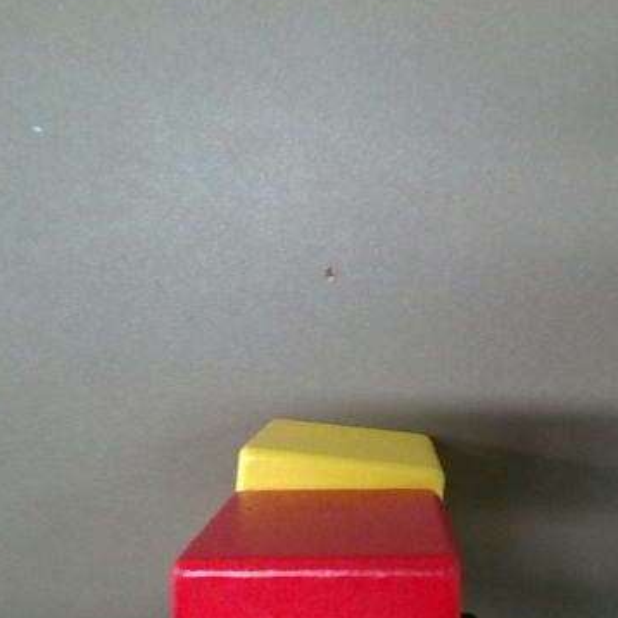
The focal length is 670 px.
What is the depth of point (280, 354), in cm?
20.2
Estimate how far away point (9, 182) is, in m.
0.196
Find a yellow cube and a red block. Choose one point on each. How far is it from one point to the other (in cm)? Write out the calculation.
Yellow cube: at (294, 454), depth ≈ 16.3 cm
Red block: at (318, 603), depth ≈ 11.3 cm
Gap in the image plane ≈ 2.3 cm
Depth gap = 16.3 - 11.3 = 5.0 cm
Total distance = sqrt(gap in the image plane^2 + depth gap^2) = sqrt(2.3^2 + 5.0^2) = 5.5 cm
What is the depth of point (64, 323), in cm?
20.1
